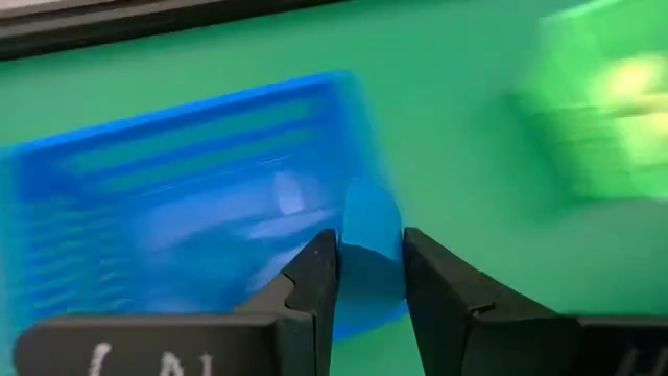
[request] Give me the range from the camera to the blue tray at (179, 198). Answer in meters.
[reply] 0.191 m
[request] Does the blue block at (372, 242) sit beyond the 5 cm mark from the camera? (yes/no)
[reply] yes
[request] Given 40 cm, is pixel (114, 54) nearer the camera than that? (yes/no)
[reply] yes
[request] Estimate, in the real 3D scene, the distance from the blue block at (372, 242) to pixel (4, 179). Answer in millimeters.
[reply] 147 mm
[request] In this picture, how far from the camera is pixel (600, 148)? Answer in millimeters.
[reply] 184 mm
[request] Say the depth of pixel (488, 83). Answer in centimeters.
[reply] 23.7 cm
